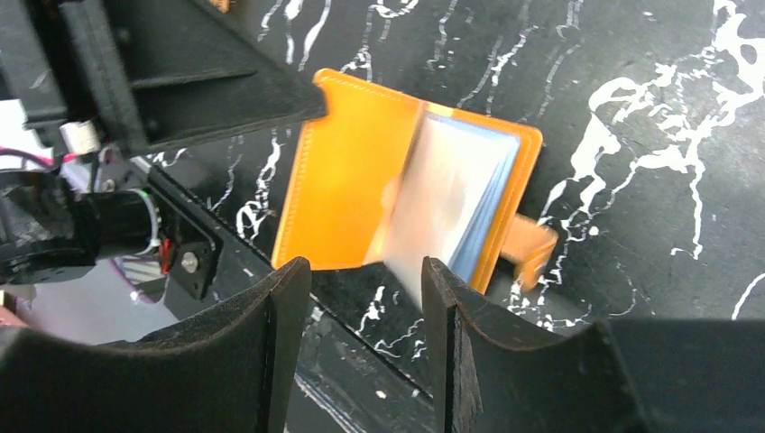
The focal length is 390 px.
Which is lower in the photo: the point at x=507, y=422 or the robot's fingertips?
the point at x=507, y=422
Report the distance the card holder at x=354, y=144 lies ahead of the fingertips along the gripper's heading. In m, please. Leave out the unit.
0.074
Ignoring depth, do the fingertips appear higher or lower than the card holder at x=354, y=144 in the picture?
lower
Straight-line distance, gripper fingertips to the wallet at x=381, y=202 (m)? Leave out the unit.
0.076
